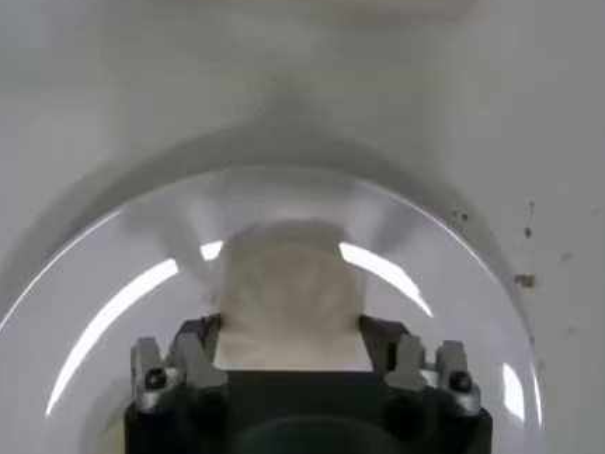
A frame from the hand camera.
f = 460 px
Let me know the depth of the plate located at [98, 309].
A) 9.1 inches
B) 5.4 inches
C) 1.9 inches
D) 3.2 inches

A

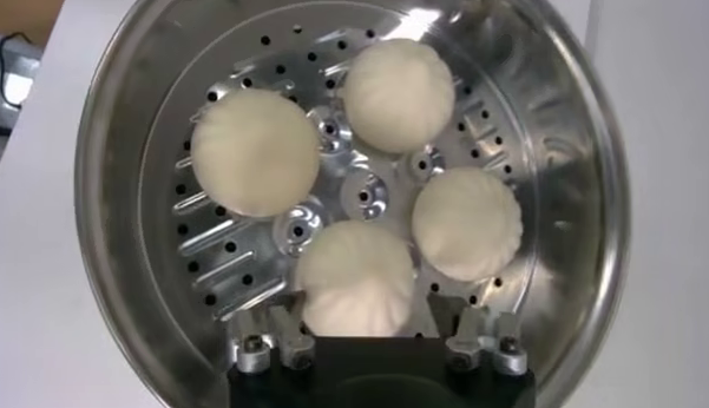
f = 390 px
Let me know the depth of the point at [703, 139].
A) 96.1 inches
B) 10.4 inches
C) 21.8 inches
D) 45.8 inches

C

